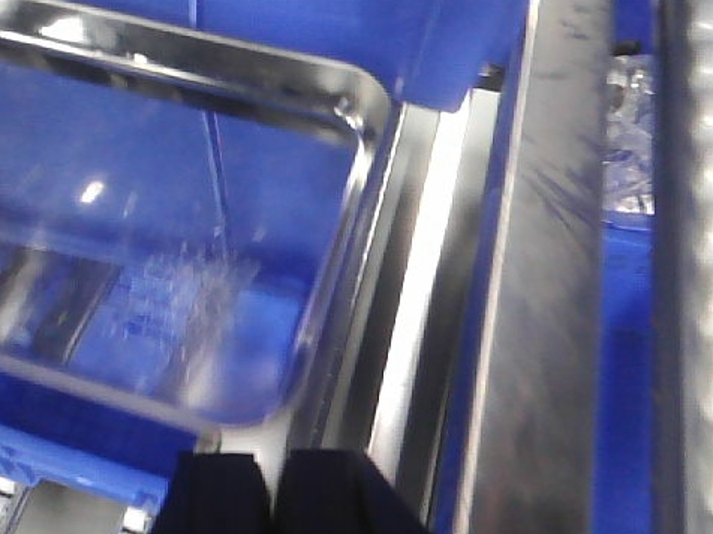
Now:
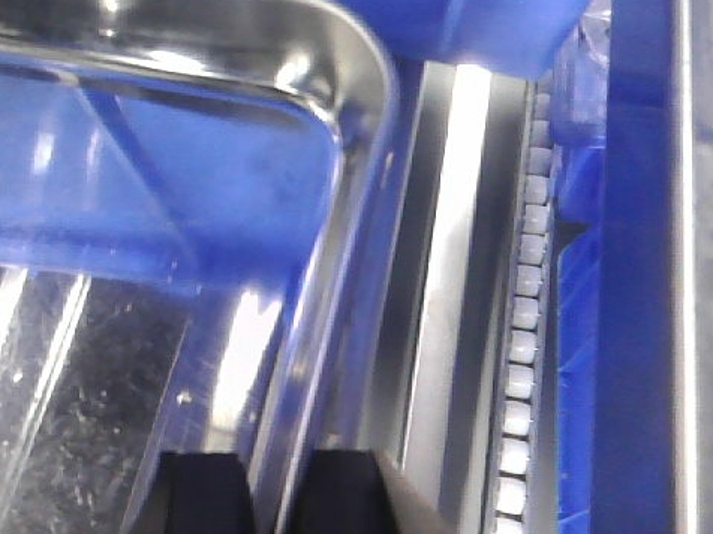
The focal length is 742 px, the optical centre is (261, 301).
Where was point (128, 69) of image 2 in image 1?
[237, 95]
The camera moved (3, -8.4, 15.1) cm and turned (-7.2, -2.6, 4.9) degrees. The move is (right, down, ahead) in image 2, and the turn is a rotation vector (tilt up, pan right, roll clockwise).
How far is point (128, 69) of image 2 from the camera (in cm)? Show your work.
Match in image 1: (237, 95)
Lens distortion: small
Without the rotation = (237, 95) rotated by (7.2, 2.6, -4.9) degrees = (248, -8)
Disparity in x = 248 - 128 = 120 px
Pixels from centre = 248 - 261 = -13 px
Depth = (focal length * move right - pixels from centre * move ahead) / disparity = (742 * 3 - (-13) * 15.1) / 120 = (2226 - (-196.3)) / 120 = 2422.3 / 120 = 20.2 cm
